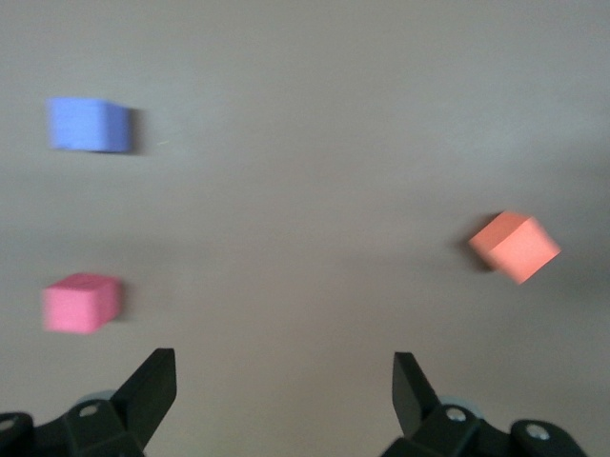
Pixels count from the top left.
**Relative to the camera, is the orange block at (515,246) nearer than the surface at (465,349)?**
yes

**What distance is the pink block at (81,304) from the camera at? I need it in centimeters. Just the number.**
47.3

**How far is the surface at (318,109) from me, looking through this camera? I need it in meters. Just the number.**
0.480

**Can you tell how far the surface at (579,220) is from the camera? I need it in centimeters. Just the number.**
50.9

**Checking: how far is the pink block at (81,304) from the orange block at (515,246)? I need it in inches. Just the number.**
21.9

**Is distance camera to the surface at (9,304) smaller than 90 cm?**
yes

